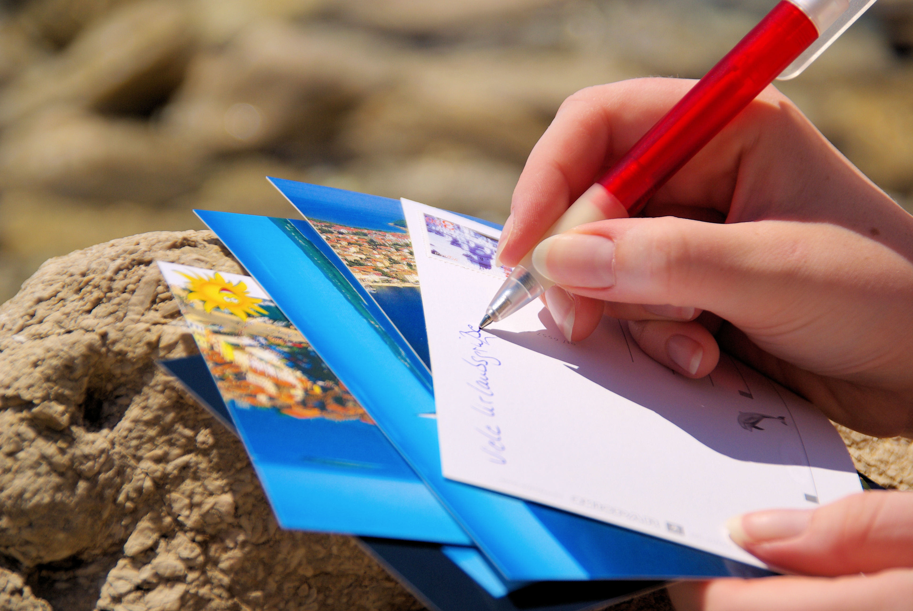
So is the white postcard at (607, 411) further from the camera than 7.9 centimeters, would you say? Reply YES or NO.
YES.
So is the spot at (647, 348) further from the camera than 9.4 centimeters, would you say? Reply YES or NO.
YES.
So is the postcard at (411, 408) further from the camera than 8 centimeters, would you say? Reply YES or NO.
YES.
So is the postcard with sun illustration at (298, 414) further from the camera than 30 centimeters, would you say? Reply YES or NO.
NO.
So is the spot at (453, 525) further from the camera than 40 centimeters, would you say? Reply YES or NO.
NO.
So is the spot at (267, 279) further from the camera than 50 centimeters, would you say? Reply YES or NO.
NO.
